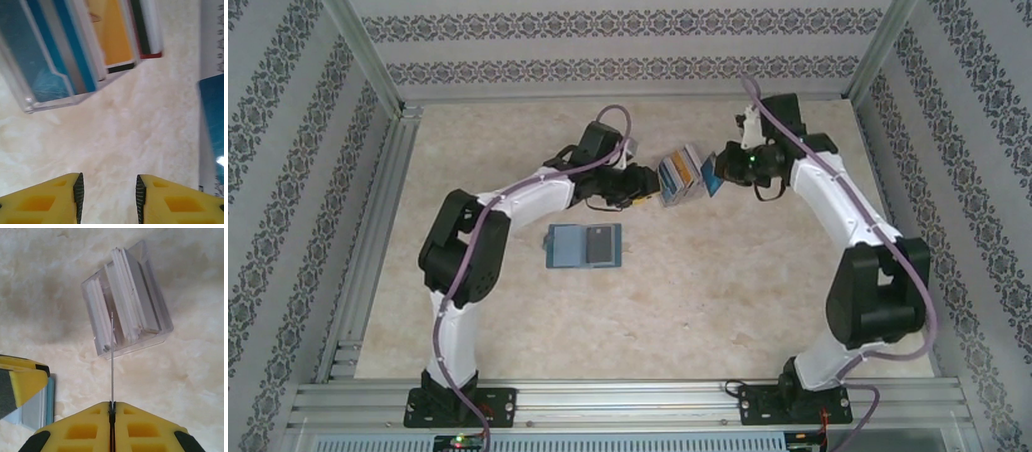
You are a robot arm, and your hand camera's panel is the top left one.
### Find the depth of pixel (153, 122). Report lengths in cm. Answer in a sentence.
From where the picture was taken, pixel (153, 122) is about 35.0 cm away.

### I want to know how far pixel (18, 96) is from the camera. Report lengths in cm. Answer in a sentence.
The distance between the lens and pixel (18, 96) is 16.1 cm.

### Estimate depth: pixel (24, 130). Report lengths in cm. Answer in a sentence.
Pixel (24, 130) has a depth from the camera of 16.8 cm.

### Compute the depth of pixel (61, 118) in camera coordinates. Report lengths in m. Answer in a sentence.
The camera is separated from pixel (61, 118) by 0.198 m.

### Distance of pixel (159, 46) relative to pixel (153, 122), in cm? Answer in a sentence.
The direct distance between pixel (153, 122) and pixel (159, 46) works out to 20.0 cm.

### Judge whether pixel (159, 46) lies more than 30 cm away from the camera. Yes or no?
no

